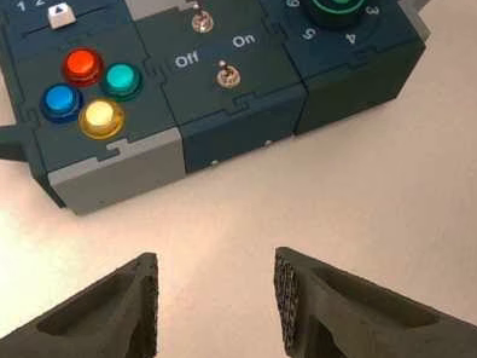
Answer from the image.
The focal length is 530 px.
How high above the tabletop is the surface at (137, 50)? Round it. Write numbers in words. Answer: three inches
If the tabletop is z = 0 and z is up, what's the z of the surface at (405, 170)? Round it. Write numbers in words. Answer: zero inches
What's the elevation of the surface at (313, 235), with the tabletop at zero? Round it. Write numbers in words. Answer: zero inches
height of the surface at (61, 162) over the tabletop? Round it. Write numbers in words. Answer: three inches
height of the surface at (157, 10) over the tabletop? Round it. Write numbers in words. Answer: three inches
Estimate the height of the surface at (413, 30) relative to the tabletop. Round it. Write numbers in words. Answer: three inches
